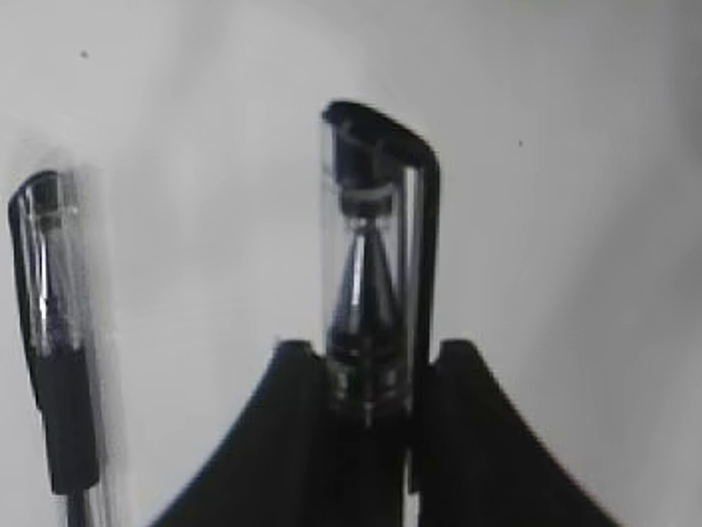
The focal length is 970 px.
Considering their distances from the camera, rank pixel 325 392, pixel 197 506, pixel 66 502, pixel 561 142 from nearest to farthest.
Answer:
pixel 197 506 < pixel 325 392 < pixel 561 142 < pixel 66 502

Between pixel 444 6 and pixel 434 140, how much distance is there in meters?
0.03

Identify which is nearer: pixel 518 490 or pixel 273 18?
pixel 518 490

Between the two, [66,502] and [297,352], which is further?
[66,502]

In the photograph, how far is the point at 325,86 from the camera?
20.5 centimetres

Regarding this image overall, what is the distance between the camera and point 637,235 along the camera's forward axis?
20.0 cm

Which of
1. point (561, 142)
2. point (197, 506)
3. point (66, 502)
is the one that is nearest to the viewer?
point (197, 506)

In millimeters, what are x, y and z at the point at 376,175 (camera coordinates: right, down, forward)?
(3, -10, 108)

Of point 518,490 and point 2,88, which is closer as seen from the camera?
point 518,490

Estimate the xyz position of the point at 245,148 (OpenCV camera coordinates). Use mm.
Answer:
(-23, -25, 211)

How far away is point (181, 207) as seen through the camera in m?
0.21

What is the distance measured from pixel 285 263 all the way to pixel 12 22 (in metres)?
0.08

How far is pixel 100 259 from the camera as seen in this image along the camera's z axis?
8.69 inches

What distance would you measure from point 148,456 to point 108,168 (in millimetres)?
65

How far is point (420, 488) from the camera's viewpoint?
4.56 inches

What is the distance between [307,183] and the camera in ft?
0.69

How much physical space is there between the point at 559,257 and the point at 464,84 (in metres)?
0.04

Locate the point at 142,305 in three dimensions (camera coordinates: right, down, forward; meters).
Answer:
(-0.046, 0.009, 0.221)

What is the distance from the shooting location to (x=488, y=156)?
0.664 feet

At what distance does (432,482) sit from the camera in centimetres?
10.4

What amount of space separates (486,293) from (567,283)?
1.7 centimetres

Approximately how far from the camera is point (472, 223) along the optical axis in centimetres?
20.5

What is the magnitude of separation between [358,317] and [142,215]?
0.12 metres
